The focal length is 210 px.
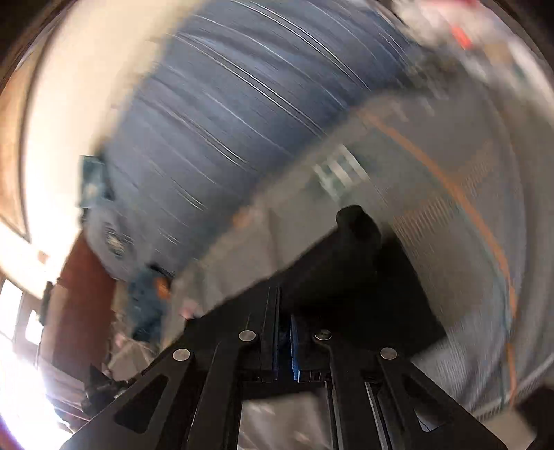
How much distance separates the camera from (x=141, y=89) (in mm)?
357

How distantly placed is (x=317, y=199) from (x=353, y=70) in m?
0.303

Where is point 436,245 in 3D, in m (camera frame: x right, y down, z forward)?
(0.133, 0.007, 0.148)

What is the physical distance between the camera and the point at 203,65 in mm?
327

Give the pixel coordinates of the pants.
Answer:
(346, 262)

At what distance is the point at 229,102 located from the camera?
0.372m

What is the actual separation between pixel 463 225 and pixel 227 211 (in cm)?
49.7

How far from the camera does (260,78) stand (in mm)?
340

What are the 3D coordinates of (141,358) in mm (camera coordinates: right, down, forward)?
(-476, 409, 521)

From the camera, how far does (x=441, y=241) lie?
145mm

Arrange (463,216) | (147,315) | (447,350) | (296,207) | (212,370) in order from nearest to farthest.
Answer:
(212,370) < (447,350) < (463,216) < (296,207) < (147,315)

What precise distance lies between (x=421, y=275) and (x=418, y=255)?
0.060 ft

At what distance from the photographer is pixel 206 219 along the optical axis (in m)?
0.541

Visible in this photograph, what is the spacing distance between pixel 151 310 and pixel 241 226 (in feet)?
1.583

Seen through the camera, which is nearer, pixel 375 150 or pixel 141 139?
pixel 375 150

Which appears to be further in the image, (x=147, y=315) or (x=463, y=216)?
(x=147, y=315)

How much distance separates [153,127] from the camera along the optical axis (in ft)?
1.348

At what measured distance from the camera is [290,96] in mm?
357
